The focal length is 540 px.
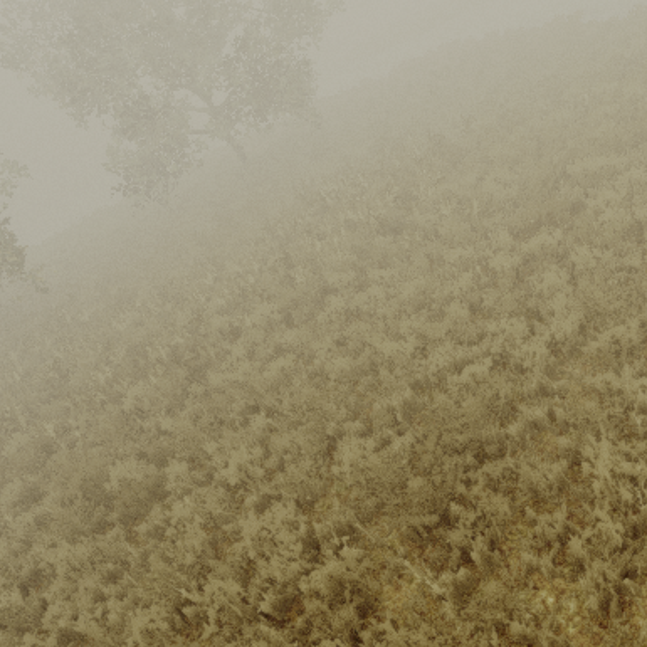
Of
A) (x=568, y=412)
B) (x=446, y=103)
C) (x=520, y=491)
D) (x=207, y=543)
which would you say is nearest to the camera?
(x=520, y=491)

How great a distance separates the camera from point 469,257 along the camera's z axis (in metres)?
8.79

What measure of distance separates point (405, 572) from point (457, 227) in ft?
20.0

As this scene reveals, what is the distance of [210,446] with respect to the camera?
7.46 meters

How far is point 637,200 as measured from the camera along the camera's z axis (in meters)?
7.95

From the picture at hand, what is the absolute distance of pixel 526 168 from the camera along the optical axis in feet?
34.9

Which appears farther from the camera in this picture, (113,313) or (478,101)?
(478,101)

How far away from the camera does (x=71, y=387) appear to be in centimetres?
1252

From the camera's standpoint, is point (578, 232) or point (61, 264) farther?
point (61, 264)

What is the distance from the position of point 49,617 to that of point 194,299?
733 centimetres

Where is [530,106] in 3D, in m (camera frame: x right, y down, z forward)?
(5.52, -5.66, 14.22)

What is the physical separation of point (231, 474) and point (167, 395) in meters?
3.31

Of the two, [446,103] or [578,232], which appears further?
[446,103]

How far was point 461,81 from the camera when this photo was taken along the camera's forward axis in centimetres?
1997

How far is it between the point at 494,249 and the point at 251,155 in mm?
21159

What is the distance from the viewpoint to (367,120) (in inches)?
843

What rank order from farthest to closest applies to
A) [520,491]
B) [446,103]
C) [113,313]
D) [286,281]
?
[446,103]
[113,313]
[286,281]
[520,491]

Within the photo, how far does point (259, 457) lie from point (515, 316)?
389cm

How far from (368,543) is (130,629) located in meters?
2.72

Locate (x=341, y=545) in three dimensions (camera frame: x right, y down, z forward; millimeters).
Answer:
(201, 2254, 5259)

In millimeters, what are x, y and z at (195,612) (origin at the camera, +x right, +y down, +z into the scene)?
(-1281, 2966, 5438)

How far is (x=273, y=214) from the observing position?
16.9 metres
